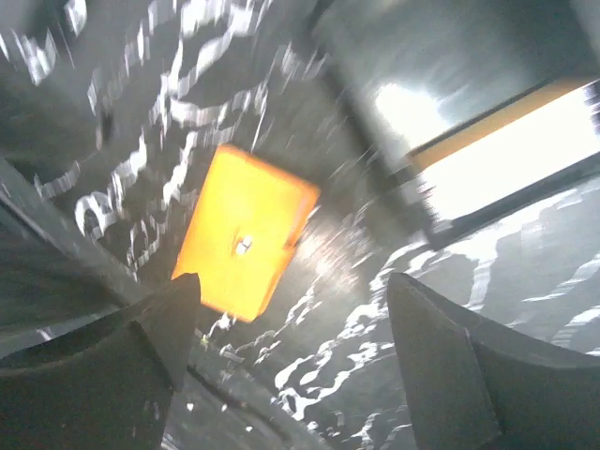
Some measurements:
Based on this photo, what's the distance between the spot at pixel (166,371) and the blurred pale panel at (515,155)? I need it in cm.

My estimate is 21.7 centimeters.

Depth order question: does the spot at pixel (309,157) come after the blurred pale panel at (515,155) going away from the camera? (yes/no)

yes

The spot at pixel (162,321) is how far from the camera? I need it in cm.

Approximately 10.1 centimeters.

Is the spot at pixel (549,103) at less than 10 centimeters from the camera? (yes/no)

no

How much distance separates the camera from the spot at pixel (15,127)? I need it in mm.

It's roughly 128 millimeters from the lens.

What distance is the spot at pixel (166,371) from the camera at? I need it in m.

Around 0.103 meters.

